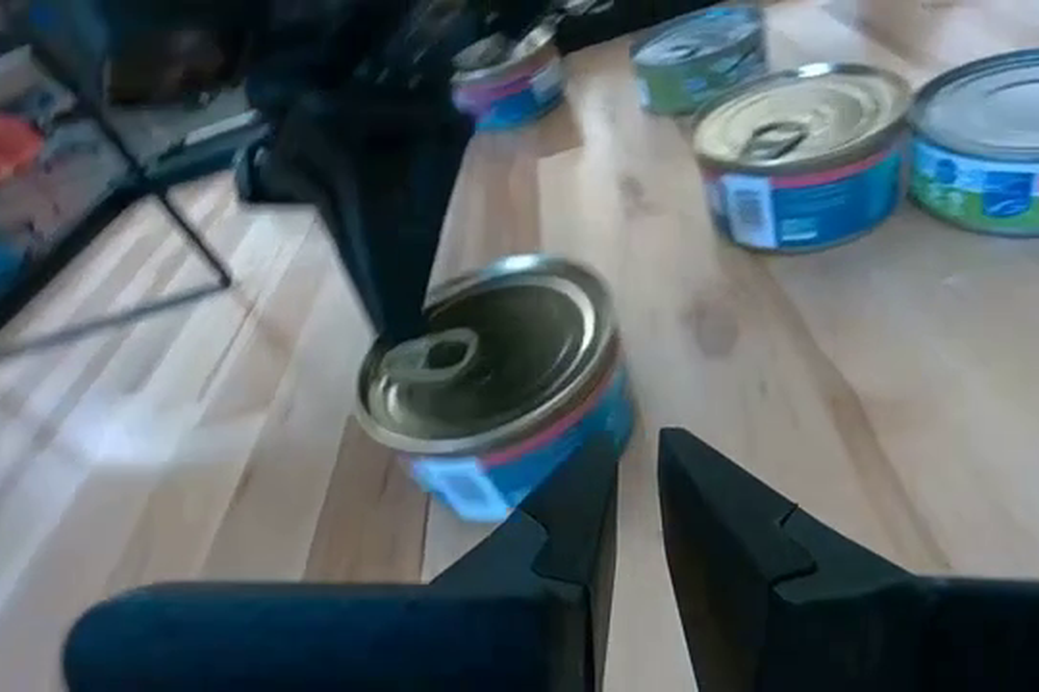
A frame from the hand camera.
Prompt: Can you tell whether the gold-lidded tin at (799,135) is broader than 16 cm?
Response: No.

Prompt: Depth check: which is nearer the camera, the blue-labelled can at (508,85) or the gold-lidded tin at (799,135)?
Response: The gold-lidded tin sits closer.

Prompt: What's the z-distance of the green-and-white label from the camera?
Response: Depth: 21.6 cm.

